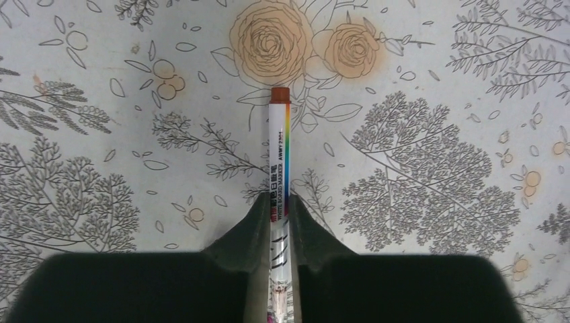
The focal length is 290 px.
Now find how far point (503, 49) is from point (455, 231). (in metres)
0.107 m.

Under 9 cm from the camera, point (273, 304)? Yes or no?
No.

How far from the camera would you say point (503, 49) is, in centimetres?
15.7 cm.

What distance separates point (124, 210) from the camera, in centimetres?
14.2 cm.

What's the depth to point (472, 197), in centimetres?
17.3 cm.

